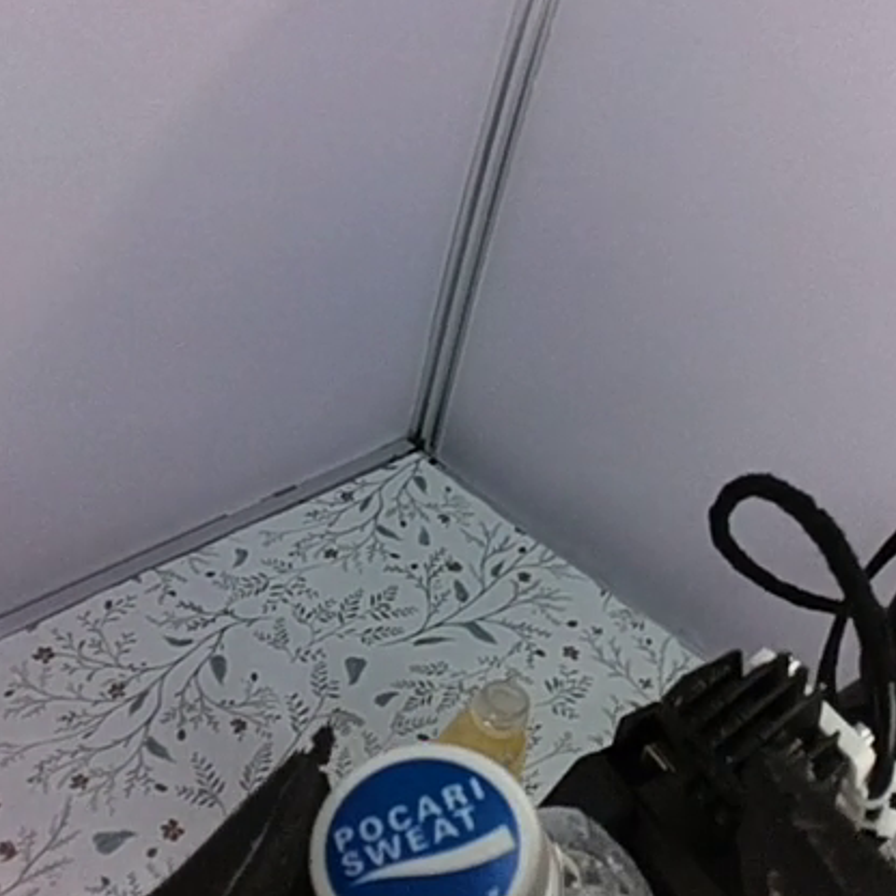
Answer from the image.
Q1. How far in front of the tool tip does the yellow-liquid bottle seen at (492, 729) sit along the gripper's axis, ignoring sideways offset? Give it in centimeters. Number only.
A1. 19.4

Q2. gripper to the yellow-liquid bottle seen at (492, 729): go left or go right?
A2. left

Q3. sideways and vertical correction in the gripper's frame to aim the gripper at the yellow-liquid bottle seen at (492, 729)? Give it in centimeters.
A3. left 2.4 / down 21.4

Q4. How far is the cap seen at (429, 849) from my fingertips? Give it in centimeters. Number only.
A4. 2.7

